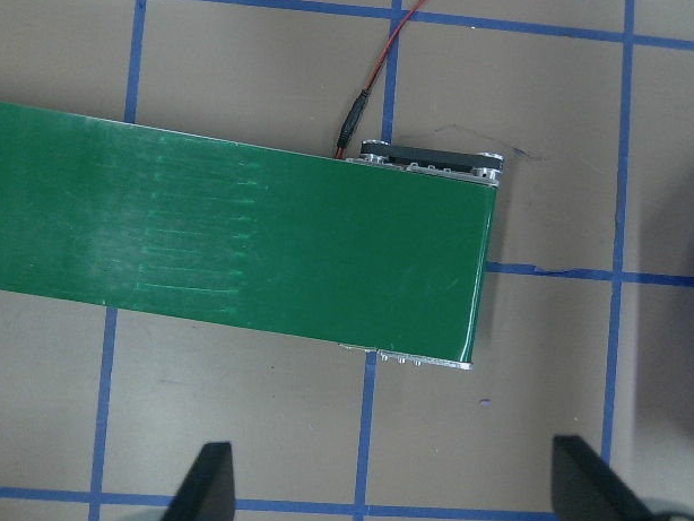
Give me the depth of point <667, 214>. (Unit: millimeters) 516 mm
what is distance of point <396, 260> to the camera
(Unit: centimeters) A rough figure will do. 43 cm
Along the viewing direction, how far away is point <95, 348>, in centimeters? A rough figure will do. 49 cm
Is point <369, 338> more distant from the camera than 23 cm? yes
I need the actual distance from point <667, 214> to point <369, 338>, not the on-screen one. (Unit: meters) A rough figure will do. 0.33 m
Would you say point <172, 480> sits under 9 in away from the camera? no
